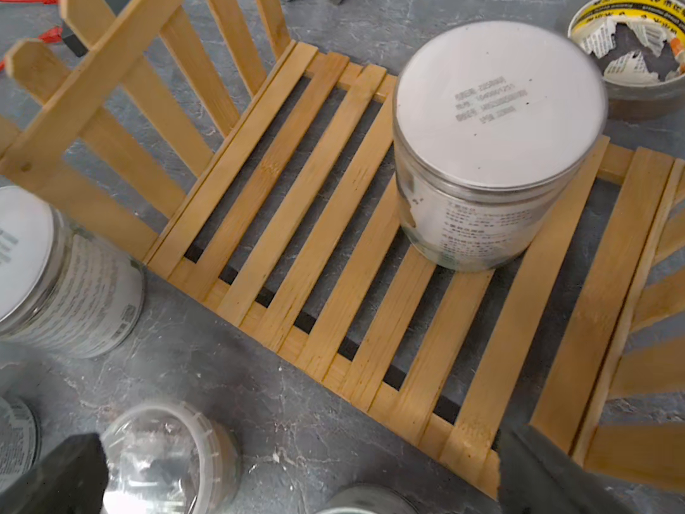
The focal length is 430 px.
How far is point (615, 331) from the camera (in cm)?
23.3
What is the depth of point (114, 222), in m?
0.27
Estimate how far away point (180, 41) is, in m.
0.26
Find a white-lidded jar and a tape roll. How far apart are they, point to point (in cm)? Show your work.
White-lidded jar: pixel (490, 118), depth ≈ 18.4 cm
Tape roll: pixel (638, 39), depth ≈ 30.4 cm
Difference across the image ≈ 17.8 cm
Depth difference = 30.4 - 18.4 = 12.0 cm
Straight-line distance = √(difference across the image² + depth difference²) = √(17.8² + 12.0²) = 21.5 cm
